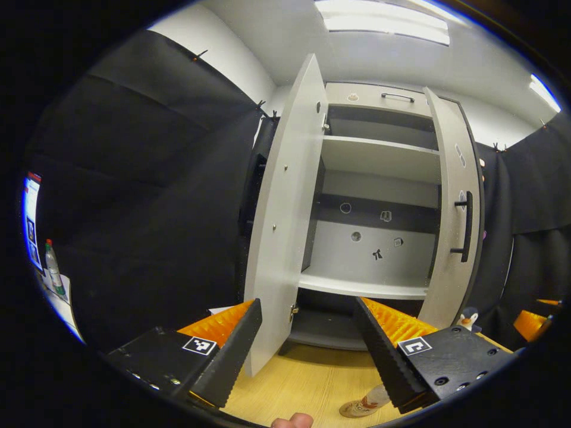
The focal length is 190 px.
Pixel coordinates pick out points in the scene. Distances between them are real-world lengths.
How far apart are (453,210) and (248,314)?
36.3 centimetres

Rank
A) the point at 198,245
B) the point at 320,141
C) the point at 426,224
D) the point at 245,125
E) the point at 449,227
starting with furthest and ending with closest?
the point at 245,125, the point at 198,245, the point at 426,224, the point at 320,141, the point at 449,227

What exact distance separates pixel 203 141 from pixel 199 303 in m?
0.92

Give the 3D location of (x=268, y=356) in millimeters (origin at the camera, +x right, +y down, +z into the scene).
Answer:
(-46, 314, 272)

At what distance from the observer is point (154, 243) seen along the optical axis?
0.64 metres

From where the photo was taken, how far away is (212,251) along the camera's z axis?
36.98 inches

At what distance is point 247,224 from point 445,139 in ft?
3.44

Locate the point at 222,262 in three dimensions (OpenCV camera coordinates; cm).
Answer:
(-36.4, 30.6, 100.5)

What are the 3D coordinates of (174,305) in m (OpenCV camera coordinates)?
(-0.541, 0.475, 0.688)

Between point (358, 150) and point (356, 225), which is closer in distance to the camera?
point (358, 150)

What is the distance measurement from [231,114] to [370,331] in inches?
46.37

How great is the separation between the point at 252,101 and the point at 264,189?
1.22 m

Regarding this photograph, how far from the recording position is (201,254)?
0.86 metres

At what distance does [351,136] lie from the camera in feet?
2.15

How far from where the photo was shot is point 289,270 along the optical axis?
33.6cm

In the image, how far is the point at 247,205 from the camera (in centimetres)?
113.5

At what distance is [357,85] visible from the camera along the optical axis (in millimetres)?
479

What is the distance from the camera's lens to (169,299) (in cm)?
66.9

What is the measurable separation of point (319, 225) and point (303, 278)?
0.894ft

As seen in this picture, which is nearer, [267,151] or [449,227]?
[449,227]

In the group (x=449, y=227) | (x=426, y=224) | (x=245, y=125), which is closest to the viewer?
(x=449, y=227)

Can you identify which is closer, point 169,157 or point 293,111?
point 293,111

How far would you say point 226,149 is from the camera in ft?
3.18
